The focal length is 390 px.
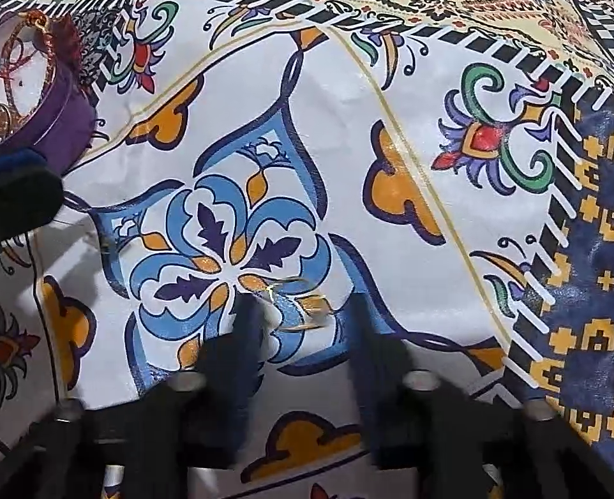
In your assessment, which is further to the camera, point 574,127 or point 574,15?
point 574,15

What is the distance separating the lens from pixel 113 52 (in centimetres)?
15.3

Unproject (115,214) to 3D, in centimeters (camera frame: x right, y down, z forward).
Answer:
(-7.3, -1.2, 13.8)

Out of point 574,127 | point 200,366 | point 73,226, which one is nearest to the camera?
point 200,366

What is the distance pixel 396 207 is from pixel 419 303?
0.102ft

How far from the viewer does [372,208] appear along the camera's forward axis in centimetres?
12.4

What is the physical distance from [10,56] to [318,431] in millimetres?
218

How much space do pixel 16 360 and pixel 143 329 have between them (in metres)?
0.06

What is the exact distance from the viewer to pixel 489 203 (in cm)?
11.6

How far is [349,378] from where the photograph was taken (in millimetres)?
117

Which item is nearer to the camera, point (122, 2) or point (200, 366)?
point (200, 366)

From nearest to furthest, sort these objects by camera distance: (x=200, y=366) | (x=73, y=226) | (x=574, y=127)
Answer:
1. (x=200, y=366)
2. (x=574, y=127)
3. (x=73, y=226)

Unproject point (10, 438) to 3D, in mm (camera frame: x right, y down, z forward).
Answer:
(-110, 76, 105)

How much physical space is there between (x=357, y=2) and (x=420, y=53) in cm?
3.9

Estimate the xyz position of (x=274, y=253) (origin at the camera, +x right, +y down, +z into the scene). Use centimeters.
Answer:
(-1.1, 0.1, 13.0)

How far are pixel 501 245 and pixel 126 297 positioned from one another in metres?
0.13

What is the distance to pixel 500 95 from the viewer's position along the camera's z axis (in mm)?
117

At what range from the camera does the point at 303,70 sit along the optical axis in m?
0.12

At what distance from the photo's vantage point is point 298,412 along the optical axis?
0.12 m

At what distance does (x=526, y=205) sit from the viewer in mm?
114

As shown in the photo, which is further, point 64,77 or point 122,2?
point 122,2

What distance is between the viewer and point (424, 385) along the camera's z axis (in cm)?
8.0

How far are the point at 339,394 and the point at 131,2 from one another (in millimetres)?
190
